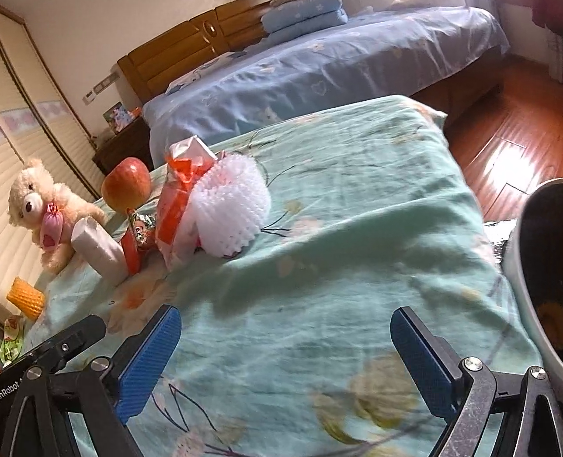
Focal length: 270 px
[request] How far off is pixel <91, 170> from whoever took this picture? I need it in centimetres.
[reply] Around 164.7 centimetres.
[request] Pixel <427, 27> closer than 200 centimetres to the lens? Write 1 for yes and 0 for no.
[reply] 1
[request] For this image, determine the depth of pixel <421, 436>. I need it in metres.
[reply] Pixel <421, 436> sits about 0.081 metres away.
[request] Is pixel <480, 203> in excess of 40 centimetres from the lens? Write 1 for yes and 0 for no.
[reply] 1
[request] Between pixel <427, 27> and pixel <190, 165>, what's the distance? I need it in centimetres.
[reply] Straight line: 98.6 centimetres.
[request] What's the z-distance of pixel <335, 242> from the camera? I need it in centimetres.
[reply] That's 17.7 centimetres.
